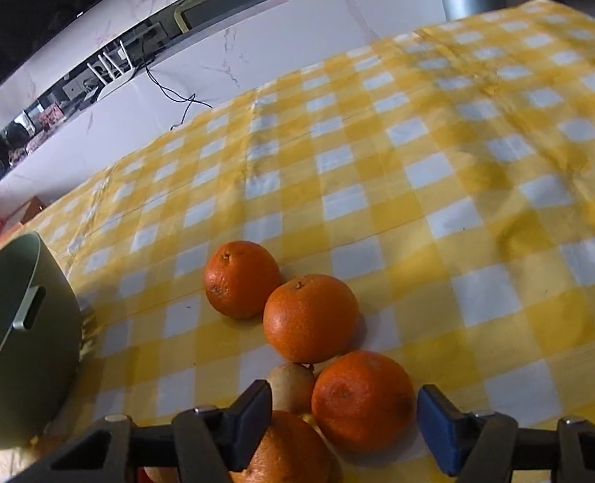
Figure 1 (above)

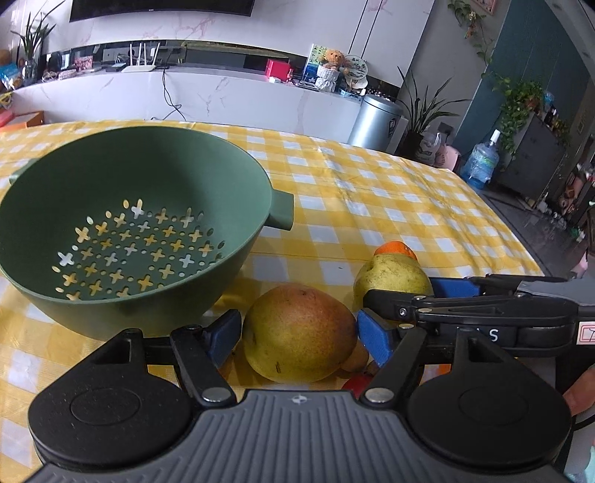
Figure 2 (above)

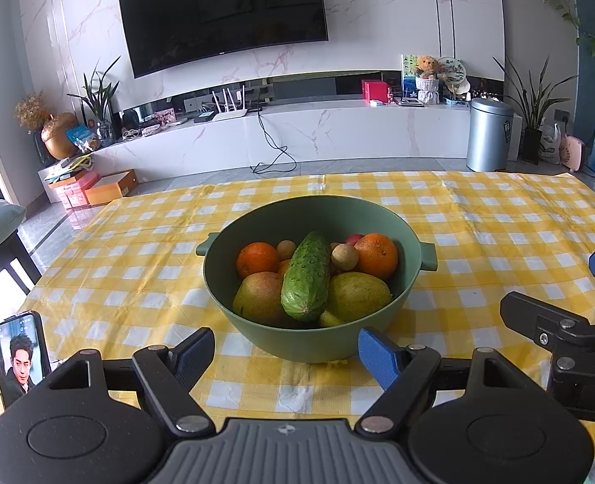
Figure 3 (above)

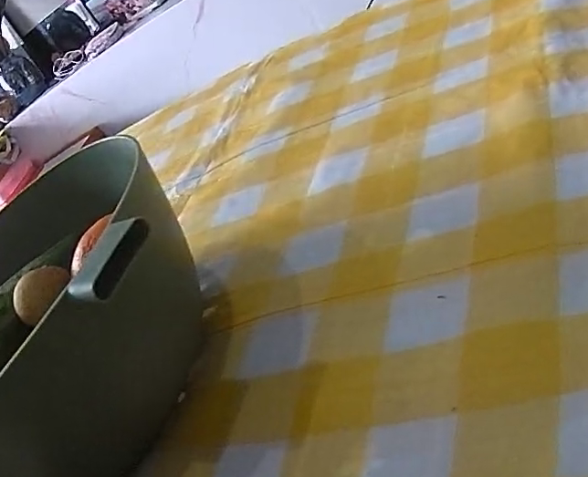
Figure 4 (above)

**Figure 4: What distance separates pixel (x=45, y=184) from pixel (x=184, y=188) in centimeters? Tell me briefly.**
Looks like 10.5 cm.

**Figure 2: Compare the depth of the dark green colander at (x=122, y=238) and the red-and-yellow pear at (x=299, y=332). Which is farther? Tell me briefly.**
I think the dark green colander.

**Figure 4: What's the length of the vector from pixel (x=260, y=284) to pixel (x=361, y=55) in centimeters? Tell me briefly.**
I get 20.9 cm.

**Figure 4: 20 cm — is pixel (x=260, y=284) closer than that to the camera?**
nope

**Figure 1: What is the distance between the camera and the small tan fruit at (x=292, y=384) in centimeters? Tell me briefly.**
The depth is 18.1 cm.

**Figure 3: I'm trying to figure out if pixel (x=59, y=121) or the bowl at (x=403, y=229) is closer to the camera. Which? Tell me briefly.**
The bowl at (x=403, y=229) is closer.

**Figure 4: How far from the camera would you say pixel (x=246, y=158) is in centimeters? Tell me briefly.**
It's roughly 41.8 cm from the lens.

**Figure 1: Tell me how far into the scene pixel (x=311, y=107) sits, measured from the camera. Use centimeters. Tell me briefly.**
Roughly 41.2 cm.

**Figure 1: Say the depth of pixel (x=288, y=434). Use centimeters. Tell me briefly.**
It's about 15.0 cm away.

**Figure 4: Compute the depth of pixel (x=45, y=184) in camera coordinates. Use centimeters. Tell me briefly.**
It's roughly 35.9 cm from the lens.

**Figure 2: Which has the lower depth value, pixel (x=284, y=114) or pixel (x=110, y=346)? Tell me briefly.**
Should be pixel (x=110, y=346).

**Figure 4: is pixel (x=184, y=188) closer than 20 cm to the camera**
nope

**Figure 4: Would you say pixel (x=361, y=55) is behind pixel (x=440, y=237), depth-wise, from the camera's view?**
yep

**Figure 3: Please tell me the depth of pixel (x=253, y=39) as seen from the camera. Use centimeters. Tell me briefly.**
Its depth is about 151.8 cm.

